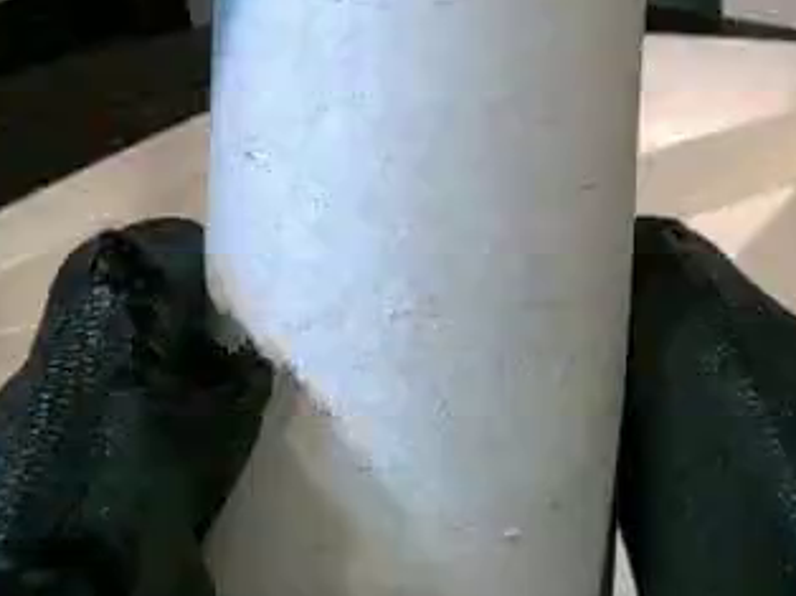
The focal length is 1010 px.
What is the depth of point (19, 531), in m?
0.067
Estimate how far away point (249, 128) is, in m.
0.092
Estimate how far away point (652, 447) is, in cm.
8.9
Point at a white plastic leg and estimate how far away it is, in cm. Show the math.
Position in the image: (434, 145)
Edge pixels: (210, 161), (636, 181)
Size in the image = sqrt((636 - 210)^2 + (181 - 161)^2) = 426 px
Actual size: about 3.9 cm
Depth = focal length * actual size / size in the image = 1010 * 3.9 / 426 = 9.2 cm
